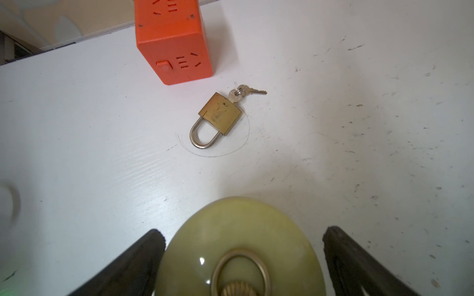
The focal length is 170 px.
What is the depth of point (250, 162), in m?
0.17
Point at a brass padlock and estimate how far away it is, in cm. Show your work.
Pixel: (221, 113)
Edges: (194, 145), (230, 101)
Apparent size = √((230 - 194)² + (145 - 101)²) = 57 px
Physical size ≈ 5.7 cm
Distance = focal length × physical size / apparent size = 170 × 5.7 / 57 = 17.0 cm
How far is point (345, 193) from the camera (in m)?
0.17
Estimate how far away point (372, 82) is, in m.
0.20
